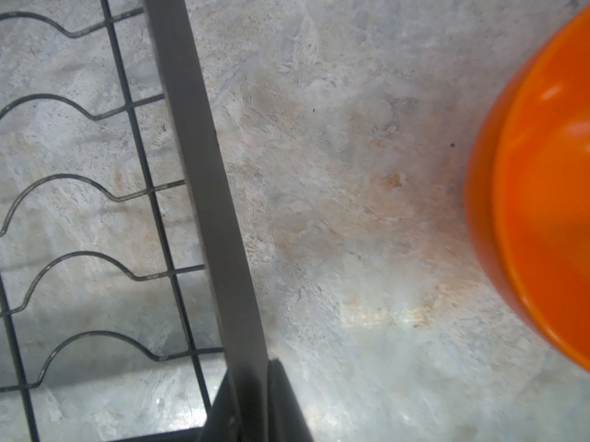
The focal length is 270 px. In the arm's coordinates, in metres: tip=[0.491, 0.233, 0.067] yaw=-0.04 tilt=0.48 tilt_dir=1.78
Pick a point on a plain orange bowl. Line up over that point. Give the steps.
Plain orange bowl: at (566, 177)
Going straight down, the gripper lands at: (264, 323)
Gap right in the picture ≈ 0.125 m
Gap up in the picture ≈ 0.068 m
Picture right, in the arm's axes = (cos(yaw), sin(yaw)) = (cos(-0.04), sin(-0.04)) = (0.999, -0.040)
Picture up, in the arm's axes = (-sin(yaw), cos(yaw)) = (0.040, 0.999)
Move = gap right × picture right + gap up × picture up = 0.125 × (0.999, -0.040) + 0.068 × (0.040, 0.999) = (0.128, 0.063) m
Target = tip + move = (0.491, 0.233) + (0.128, 0.063) = (0.619, 0.296) m
Distance to move = √(0.128² + 0.063²) = 0.143 m
Already lined up (within 0.02 m)? 0.143 ≥ 0.02, so no
